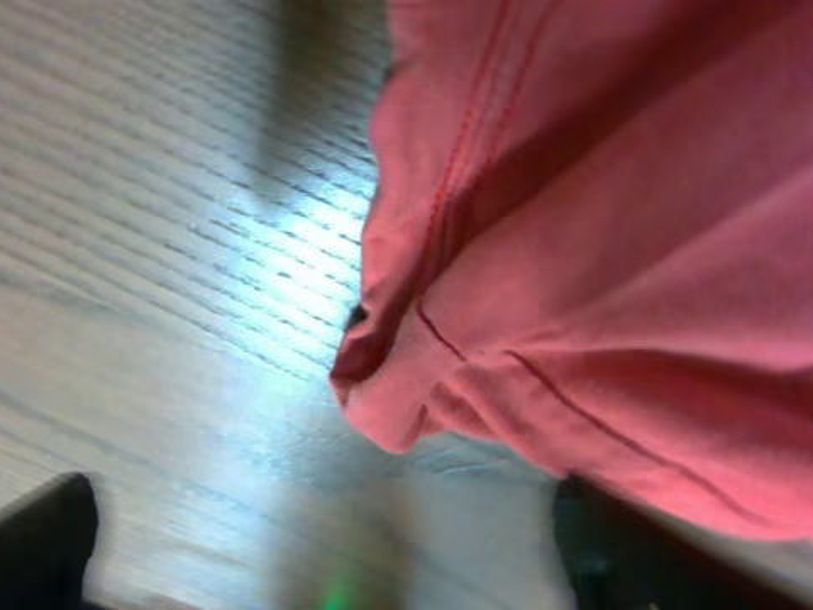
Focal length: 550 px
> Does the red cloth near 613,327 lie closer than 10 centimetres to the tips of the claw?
Yes
